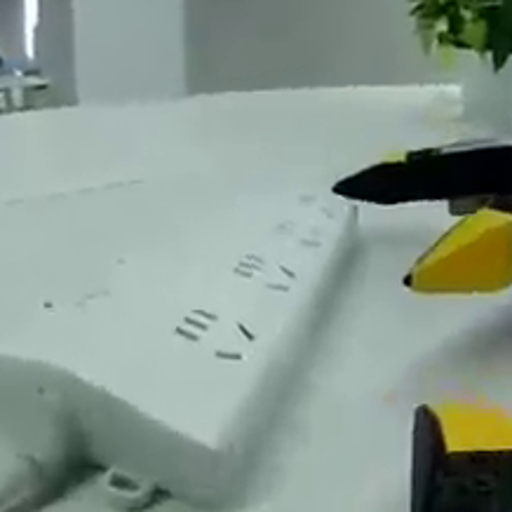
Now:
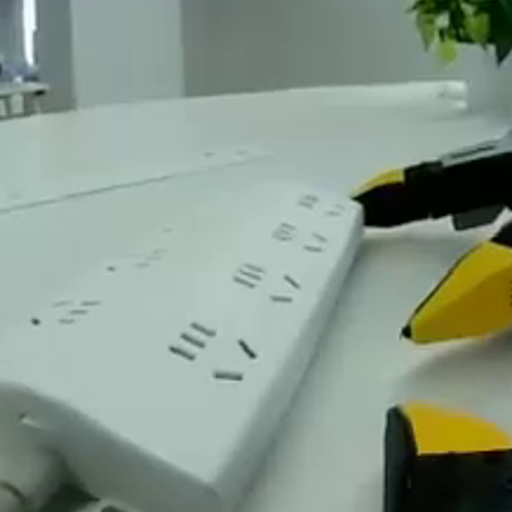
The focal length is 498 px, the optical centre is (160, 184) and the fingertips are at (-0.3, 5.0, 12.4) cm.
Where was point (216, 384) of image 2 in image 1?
[218, 362]
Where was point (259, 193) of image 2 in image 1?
[259, 191]
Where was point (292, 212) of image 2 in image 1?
[290, 209]
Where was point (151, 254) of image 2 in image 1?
[156, 246]
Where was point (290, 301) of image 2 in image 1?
[286, 290]
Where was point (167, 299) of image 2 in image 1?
[172, 287]
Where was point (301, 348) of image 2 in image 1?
[298, 331]
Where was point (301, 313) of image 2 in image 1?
[298, 300]
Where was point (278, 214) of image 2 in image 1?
[276, 211]
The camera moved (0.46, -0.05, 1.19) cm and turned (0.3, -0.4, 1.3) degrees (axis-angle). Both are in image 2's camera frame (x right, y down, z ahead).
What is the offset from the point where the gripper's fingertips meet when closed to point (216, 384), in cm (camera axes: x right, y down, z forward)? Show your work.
In image 1: (218, 362)
Lens distortion: too large to triangulate
Estimated depth ≈ 11.1 cm
Right of the camera ≈ 1.3 cm
Down from the camera ≈ 4.7 cm
Offset = (right, down, depth) − fingertips = (1.3, 4.7, 11.1) − (-0.3, 5.0, 12.4) = (1.6, -0.3, -1.3) cm
Between the fingers? yes
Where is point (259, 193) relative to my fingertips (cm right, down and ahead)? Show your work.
In image 1: (259, 191)
Lens distortion: small
Corrected for the turn = (259, 191) rotated by (-0.3, 0.4, -1.3) degrees = (263, 191)
Disparity in x = 263 − 259 = 4 px, too small to triangulate
Estimated depth ≈ 23.0 cm
Right of the camera = (x − centre x) × depth / focal length = (259 − 160) × 23.0 / 498 = 4.6 cm
Down from the camera = (y − centre y) × depth / focal length = (193 − 184) × 23.0 / 498 = 0.4 cm
Offset = (right, down, depth) − fingertips = (4.6, 0.4, 23.0) − (-0.3, 5.0, 12.4) = (4.9, -4.6, 10.6) cm
Between the fingers? no
